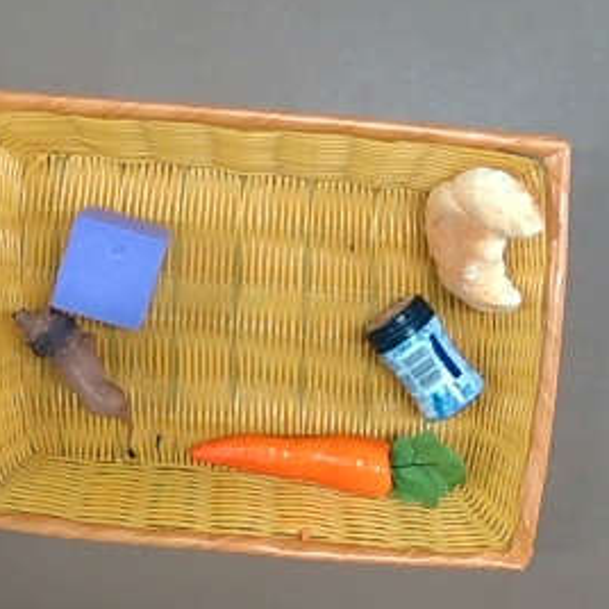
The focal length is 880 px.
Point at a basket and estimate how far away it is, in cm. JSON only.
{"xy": [294, 210], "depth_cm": 61.1}
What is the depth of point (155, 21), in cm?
59.7
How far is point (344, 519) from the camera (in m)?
0.611
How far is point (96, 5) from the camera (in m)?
0.596
